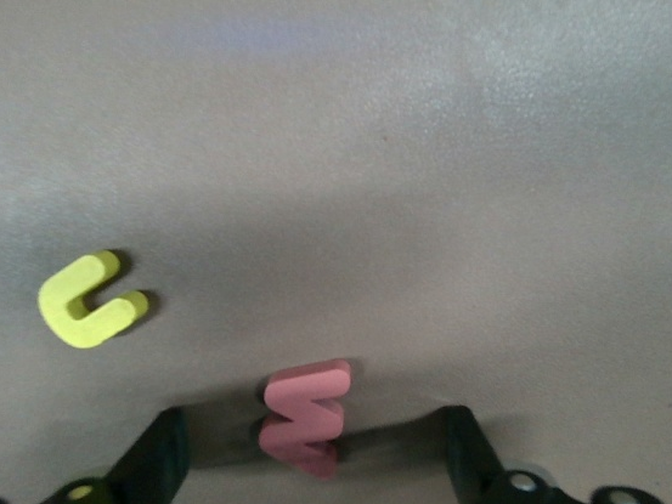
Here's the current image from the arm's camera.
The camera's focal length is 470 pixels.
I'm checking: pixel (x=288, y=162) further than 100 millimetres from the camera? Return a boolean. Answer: True
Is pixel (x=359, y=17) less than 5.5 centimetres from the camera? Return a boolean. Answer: False
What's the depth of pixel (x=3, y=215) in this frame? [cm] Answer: ~13.8 centimetres.
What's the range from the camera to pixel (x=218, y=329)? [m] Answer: ~0.142 metres.
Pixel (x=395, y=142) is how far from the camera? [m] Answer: ~0.130 metres.
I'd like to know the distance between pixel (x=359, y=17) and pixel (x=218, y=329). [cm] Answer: ~9.7 centimetres.
